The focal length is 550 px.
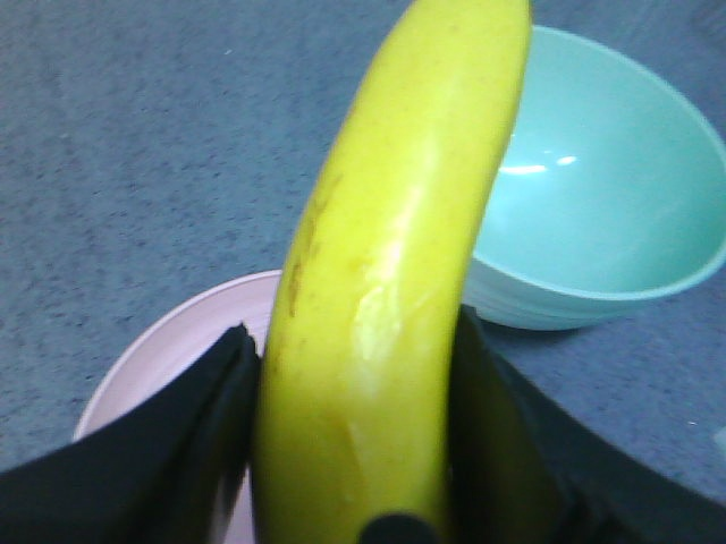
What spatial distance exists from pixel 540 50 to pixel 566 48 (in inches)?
0.61

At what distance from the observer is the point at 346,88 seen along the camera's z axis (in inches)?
17.25

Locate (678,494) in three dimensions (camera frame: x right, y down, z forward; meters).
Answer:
(0.039, 0.031, 0.069)

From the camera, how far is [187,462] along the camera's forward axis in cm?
8.0

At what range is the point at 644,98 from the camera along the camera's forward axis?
0.336 meters

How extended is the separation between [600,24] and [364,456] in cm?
58.1

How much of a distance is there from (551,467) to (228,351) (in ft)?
0.200

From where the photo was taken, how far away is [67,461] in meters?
0.071

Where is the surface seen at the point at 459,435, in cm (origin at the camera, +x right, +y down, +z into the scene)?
(1.8, 3.6, 10.6)

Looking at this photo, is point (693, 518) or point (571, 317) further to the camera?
point (571, 317)

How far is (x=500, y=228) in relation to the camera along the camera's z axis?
0.367 meters

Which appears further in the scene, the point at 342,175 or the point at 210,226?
the point at 210,226

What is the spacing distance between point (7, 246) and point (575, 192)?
0.344m

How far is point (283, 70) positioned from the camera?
43.8 cm

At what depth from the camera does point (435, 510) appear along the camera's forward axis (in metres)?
0.101

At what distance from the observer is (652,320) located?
353mm

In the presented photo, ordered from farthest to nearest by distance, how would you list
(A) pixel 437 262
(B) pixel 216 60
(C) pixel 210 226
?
1. (B) pixel 216 60
2. (C) pixel 210 226
3. (A) pixel 437 262

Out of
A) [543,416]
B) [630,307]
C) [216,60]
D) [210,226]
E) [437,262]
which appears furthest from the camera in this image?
[216,60]

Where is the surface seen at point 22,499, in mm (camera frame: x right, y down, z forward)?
(-38, 28, 62)

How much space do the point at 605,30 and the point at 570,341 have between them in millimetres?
369

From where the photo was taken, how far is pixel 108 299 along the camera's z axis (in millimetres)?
300

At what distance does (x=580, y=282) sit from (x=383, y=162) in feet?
0.861

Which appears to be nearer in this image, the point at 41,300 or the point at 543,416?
the point at 543,416
